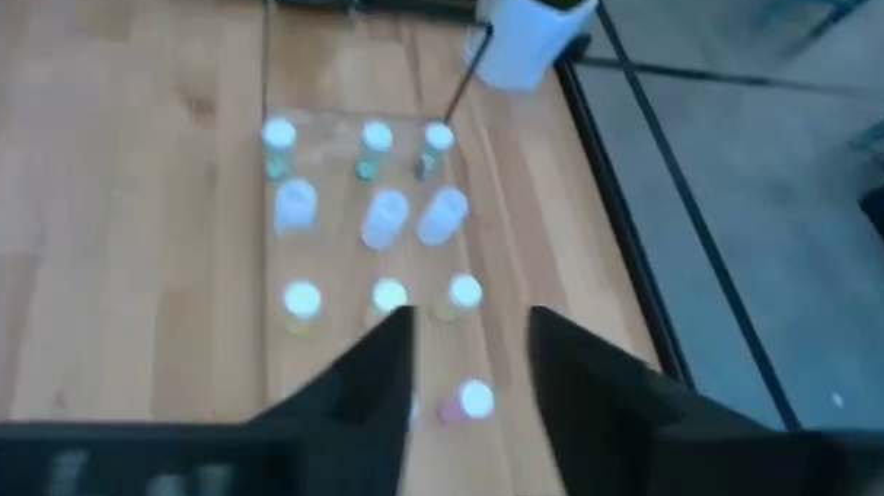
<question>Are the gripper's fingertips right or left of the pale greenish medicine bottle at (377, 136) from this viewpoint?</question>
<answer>Right.</answer>
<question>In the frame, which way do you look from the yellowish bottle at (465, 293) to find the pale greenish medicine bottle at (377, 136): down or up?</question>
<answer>Up.</answer>
